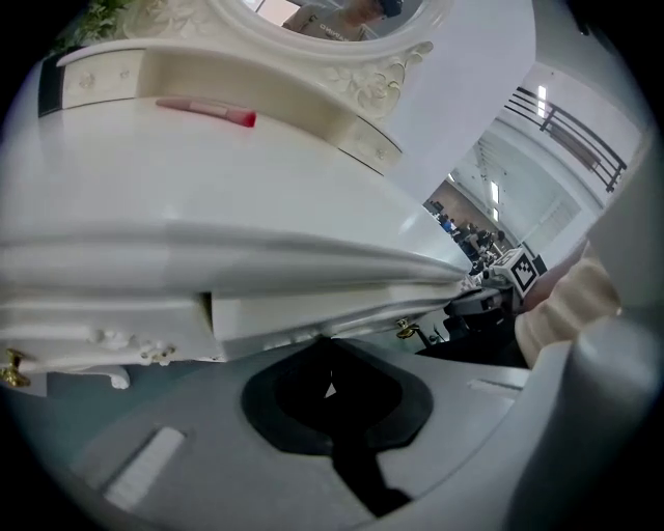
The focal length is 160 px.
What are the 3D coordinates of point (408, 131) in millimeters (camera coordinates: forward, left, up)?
(408, -258, 450)

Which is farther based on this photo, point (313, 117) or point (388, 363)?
point (313, 117)

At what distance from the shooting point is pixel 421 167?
57.0 centimetres

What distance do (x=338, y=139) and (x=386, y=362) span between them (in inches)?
14.50

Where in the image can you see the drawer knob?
(406, 330)

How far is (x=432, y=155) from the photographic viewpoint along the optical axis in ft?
1.717

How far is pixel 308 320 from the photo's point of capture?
0.089 metres

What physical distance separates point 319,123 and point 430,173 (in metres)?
0.637

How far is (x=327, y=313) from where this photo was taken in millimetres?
95

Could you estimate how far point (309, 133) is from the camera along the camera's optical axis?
0.837 feet

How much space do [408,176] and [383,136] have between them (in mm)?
409

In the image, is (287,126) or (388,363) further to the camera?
(287,126)

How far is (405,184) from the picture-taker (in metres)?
0.624

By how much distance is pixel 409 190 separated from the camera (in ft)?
2.199

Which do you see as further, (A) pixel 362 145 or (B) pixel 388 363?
(A) pixel 362 145

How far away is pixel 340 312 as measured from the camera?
0.324 ft

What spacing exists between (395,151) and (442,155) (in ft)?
1.553

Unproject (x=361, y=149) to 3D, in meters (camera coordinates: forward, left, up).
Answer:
(0.289, -0.062, 0.242)
